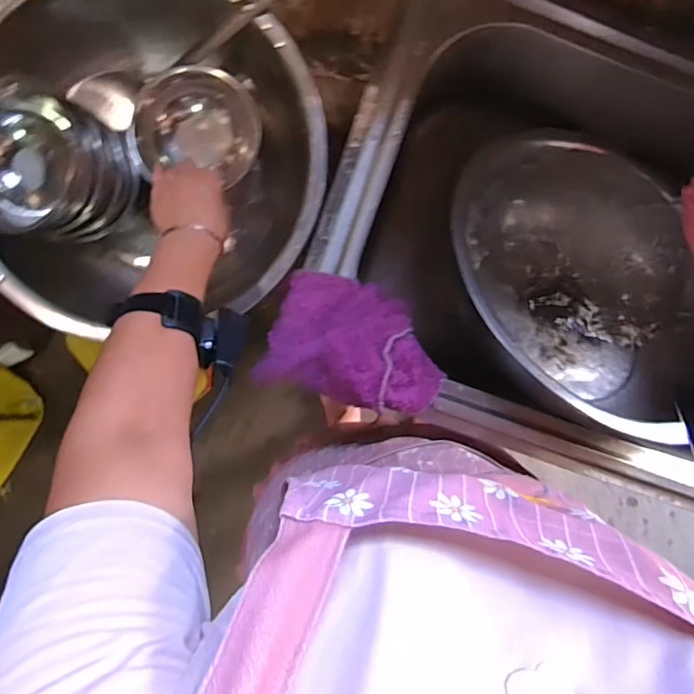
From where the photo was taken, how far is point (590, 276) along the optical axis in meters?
0.73

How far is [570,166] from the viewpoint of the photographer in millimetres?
696

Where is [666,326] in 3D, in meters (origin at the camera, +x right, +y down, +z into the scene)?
(0.436, -0.028, 0.714)

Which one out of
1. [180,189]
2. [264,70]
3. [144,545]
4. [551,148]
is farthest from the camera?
[551,148]

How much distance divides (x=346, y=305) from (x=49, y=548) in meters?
0.36

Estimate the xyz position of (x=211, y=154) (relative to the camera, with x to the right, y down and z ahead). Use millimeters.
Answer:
(-161, -229, 622)

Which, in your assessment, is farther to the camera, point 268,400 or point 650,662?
point 268,400

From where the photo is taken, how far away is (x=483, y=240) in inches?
27.93

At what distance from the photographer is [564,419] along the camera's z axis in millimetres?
560

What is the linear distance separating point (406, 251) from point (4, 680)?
67.5 centimetres

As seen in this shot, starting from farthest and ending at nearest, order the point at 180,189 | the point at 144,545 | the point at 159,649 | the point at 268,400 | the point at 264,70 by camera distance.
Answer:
the point at 268,400
the point at 264,70
the point at 180,189
the point at 144,545
the point at 159,649

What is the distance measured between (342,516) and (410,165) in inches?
23.68

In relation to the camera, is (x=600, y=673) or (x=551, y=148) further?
(x=551, y=148)

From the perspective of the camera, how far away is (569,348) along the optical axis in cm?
69.9

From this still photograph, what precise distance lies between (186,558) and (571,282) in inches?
25.03

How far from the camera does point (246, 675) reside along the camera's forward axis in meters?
0.18

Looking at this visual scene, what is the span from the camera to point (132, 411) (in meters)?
0.34

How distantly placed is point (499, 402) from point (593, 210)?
0.33 m

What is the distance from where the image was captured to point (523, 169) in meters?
0.72

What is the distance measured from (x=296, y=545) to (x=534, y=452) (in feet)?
1.36

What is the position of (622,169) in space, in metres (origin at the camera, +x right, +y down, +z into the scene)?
(0.368, -0.238, 0.699)

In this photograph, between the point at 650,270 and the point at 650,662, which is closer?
the point at 650,662

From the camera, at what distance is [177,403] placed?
1.223 feet
